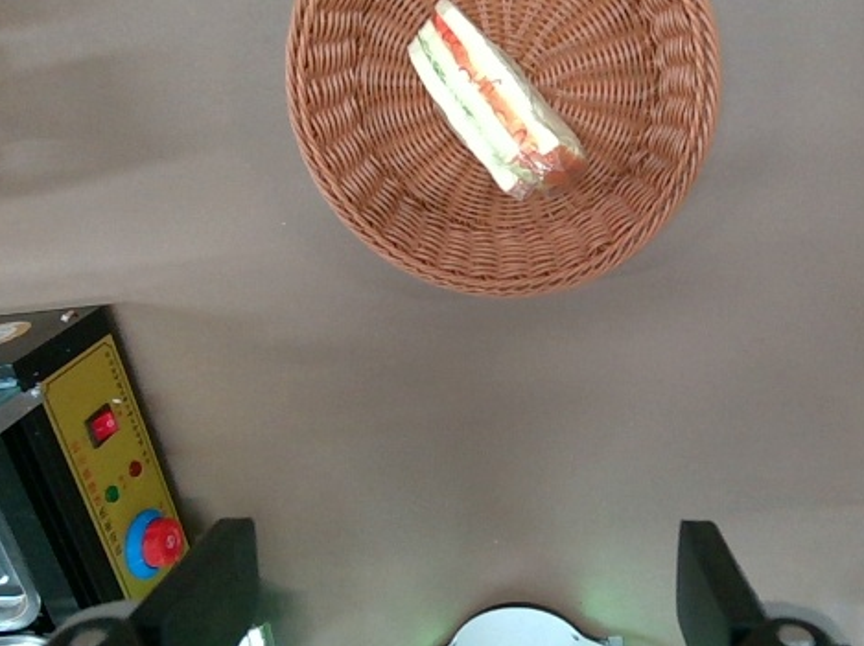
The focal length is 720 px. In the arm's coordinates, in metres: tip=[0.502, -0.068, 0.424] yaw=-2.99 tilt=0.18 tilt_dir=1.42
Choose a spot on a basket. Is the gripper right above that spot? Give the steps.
Basket: at (505, 245)
Spot straight below the gripper: (535, 192)
Error right in the image ≈ -0.023 m
Error up in the image ≈ -0.040 m
Image right, in the arm's axes = (cos(yaw), sin(yaw)) = (cos(-2.99), sin(-2.99)) = (-0.989, -0.151)
Image up, in the arm's axes = (-sin(yaw), cos(yaw)) = (0.151, -0.989)
Move = error right · image right + error up · image up = -0.023 · (-0.989, -0.151) + (-0.040) · (0.151, -0.989) = (0.017, 0.043) m
Target = tip + move = (0.502, -0.068) + (0.017, 0.043) = (0.519, -0.025) m
Distance to move = √(0.017² + 0.043²) = 0.046 m
Lined up (within 0.02 m)? 0.046 ≥ 0.02, so no
